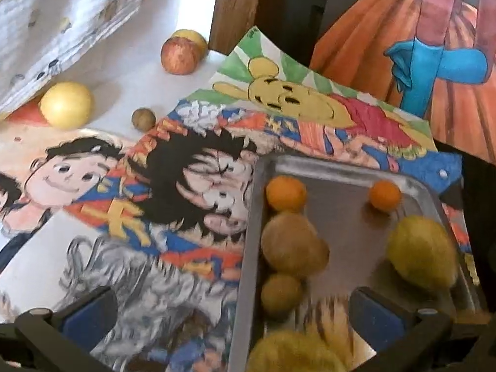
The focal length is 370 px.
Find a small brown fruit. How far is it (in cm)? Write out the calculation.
Position in the image: (280, 292)
Endpoints: (263, 311), (296, 278)
Apparent size = √((296 − 263)² + (311 − 278)²) = 47 px
Actual size ≈ 3.0 cm
Depth = focal length × actual size / apparent size = 370 × 3.0 / 47 = 23.6 cm
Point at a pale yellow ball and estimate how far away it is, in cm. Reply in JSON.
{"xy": [67, 105], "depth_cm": 34.8}
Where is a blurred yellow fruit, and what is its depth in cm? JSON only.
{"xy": [294, 357], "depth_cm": 16.4}
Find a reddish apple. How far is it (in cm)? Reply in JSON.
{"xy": [180, 55], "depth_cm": 52.3}
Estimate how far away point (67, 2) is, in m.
0.322
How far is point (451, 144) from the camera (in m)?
0.787
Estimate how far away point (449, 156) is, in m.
0.398
